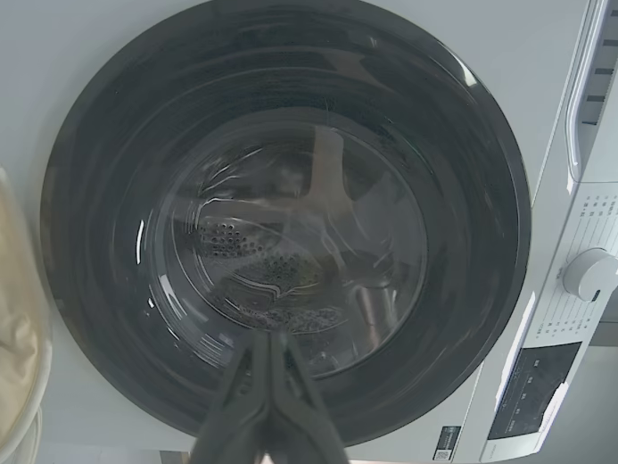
Query: The white dial at pixel [590, 274] vs the door at pixel [103, 161], which is nearer the lens?
Result: The door.
Query: How about the white dial at pixel [590, 274], does it exceed 1.3 inches across? (Y/N)
Result: Y
